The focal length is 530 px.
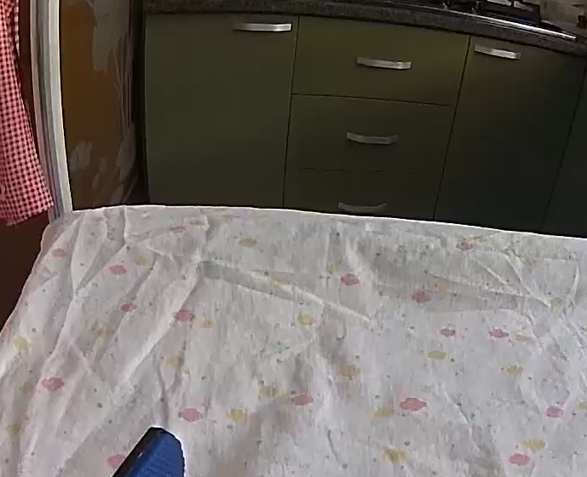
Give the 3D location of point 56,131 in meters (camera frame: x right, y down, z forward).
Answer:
(-0.387, -0.177, 0.778)

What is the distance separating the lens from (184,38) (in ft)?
4.256

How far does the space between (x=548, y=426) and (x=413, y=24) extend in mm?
1304

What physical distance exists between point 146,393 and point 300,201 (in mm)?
1353

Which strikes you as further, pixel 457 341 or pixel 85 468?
pixel 457 341

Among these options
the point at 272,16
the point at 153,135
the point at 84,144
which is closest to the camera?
the point at 84,144

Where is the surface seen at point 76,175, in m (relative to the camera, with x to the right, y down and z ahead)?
(-0.417, -0.126, 0.937)

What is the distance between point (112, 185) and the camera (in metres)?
1.202

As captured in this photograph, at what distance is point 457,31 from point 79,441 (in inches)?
55.46

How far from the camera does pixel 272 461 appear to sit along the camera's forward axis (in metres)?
0.194

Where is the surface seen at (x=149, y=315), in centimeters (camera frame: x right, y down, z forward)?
(-7.4, 3.7, 25.9)

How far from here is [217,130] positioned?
4.707 ft

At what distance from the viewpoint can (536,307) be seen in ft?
0.938

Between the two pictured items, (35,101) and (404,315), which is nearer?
(404,315)

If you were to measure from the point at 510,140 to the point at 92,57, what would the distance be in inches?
46.64

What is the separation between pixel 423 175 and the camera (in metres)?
1.535

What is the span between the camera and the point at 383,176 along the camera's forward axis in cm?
153.2

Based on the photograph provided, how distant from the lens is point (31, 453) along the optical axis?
0.187m

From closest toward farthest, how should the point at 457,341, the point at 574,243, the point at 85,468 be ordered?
the point at 85,468
the point at 457,341
the point at 574,243

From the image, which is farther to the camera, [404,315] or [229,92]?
[229,92]

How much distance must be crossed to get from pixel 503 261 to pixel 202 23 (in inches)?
47.21

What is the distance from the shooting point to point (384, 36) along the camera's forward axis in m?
1.326

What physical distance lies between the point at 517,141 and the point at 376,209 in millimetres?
487
